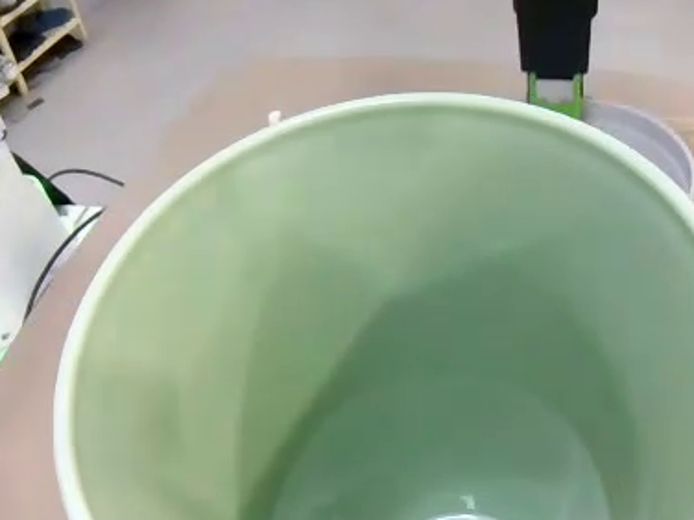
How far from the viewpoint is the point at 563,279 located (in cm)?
12.2

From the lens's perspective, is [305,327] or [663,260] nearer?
[663,260]

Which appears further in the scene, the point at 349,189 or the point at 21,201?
the point at 21,201

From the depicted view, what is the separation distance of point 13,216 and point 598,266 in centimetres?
53.4

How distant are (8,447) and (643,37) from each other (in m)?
2.44

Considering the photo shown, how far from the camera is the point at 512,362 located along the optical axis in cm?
14.3

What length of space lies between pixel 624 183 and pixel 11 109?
300.9cm

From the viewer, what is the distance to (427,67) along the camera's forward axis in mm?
518

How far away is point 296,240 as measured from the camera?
13.0cm

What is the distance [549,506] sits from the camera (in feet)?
0.51

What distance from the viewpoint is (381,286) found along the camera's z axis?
0.14 meters

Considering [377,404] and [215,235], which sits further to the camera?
[377,404]

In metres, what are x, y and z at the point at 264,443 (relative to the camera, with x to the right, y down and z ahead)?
(-0.018, 0.039, 0.139)

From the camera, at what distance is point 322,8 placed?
273.0 centimetres

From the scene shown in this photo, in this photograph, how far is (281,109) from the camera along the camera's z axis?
1.652ft

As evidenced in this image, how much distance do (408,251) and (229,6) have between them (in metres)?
3.07

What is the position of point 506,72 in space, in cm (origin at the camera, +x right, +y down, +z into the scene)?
(12.0, -14.7, 49.5)

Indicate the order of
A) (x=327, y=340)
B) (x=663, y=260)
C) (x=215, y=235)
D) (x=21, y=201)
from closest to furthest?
(x=663, y=260), (x=215, y=235), (x=327, y=340), (x=21, y=201)

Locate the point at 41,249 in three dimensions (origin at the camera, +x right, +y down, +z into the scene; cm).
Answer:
(-27.5, -1.3, 56.1)

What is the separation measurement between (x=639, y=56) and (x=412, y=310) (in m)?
2.32

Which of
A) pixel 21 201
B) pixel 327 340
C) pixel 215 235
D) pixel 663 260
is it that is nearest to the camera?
pixel 663 260

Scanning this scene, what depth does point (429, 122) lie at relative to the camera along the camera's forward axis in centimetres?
11.9

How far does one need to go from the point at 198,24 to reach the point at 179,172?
261.7 cm
